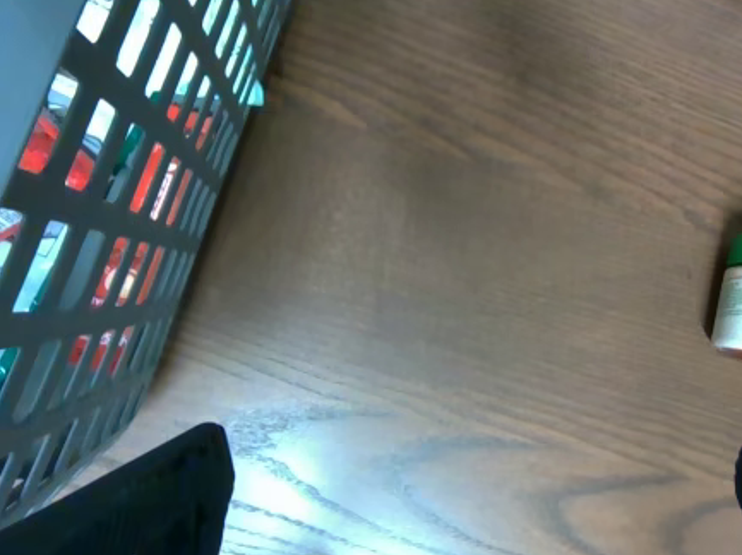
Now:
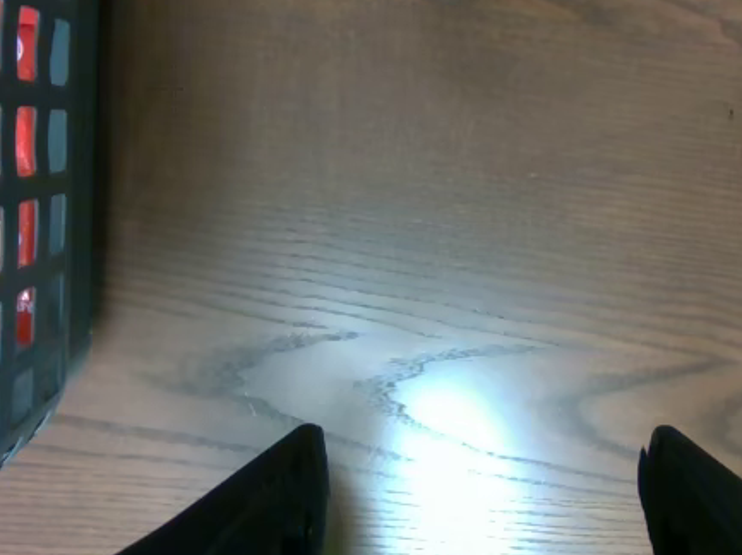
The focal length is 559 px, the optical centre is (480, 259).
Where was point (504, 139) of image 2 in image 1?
[523, 270]
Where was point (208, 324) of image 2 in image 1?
[255, 387]
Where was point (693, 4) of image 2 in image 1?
[664, 195]
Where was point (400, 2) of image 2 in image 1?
[460, 162]
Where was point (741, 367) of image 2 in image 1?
[694, 483]
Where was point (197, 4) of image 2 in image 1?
[314, 139]
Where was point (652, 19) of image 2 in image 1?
[635, 201]
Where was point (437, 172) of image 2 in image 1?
[469, 287]
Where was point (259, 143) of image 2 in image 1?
[335, 244]
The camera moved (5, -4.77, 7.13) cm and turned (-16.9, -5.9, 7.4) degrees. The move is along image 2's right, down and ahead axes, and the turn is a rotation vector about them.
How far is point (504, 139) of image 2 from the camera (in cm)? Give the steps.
Same point in image 1: (523, 270)
Lens distortion: small
Without the rotation = (523, 270) rotated by (16.9, 5.9, -7.4) degrees = (575, 90)
Shift in x = 575 - 504 = 71 px
Pixels from centre = 575 - 480 = 95 px
Depth = (focal length × move right - pixels from centre × move ahead) / shift = (559 × 5 - 95 × 7.13) / 71 = (2795 - 677.35) / 71 = 2117.65 / 71 = 29.8 cm
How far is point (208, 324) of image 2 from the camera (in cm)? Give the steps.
Same point in image 1: (255, 387)
Lens distortion: small
Without the rotation = (255, 387) rotated by (16.9, 5.9, -7.4) degrees = (332, 241)
Shift in x = 332 - 208 = 124 px
Pixels from centre = 332 - 480 = -148 px
Depth = (focal length × move right - pixels from centre × move ahead) / shift = (559 × 5 - (-148) × 7.13) / 124 = (2795 - (-1055.24)) / 124 = 3850.24 / 124 = 31.1 cm
